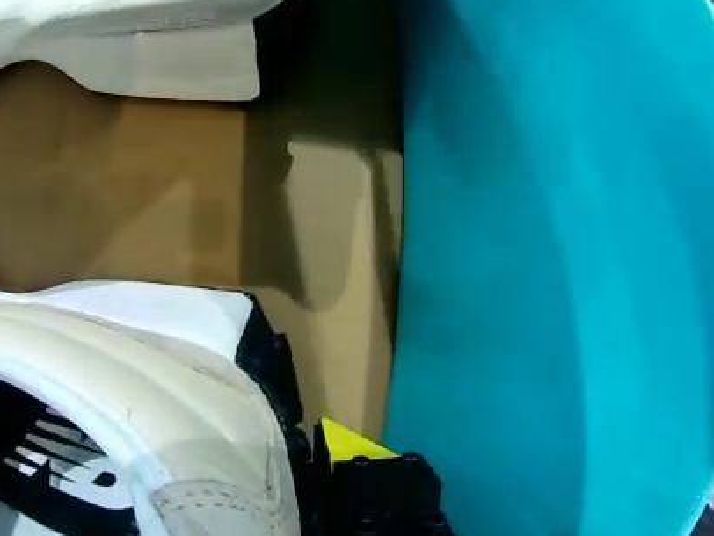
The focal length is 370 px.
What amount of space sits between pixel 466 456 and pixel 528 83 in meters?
0.106

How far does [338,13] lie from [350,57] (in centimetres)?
2.5

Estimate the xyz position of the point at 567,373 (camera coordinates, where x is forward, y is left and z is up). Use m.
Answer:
(0.071, -0.048, -0.022)

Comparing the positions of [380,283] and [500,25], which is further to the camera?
[380,283]

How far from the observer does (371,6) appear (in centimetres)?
14.8

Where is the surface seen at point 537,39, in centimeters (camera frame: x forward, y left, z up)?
(7.5, -5.0, 5.8)

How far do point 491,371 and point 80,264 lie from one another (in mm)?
148

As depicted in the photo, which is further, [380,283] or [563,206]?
[380,283]

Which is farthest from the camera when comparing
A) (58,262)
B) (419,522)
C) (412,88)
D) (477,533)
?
(412,88)

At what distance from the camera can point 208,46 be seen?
3.86 inches

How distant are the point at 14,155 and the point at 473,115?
0.583 ft

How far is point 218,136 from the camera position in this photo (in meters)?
0.130

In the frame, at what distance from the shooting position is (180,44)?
0.307 feet

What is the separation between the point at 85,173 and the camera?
0.113m

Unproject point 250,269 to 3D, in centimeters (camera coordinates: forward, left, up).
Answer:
(13.6, 4.0, -0.1)

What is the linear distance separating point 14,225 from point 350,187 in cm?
14.3

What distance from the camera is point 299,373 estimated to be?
5.68 inches

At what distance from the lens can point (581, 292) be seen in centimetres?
7.0

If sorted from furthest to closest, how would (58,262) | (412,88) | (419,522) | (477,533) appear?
(412,88) > (58,262) > (477,533) > (419,522)

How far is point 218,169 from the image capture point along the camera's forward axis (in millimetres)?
131

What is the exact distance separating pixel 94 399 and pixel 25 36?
11.4 centimetres

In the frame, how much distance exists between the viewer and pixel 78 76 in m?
0.099

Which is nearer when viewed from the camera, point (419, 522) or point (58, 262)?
point (419, 522)
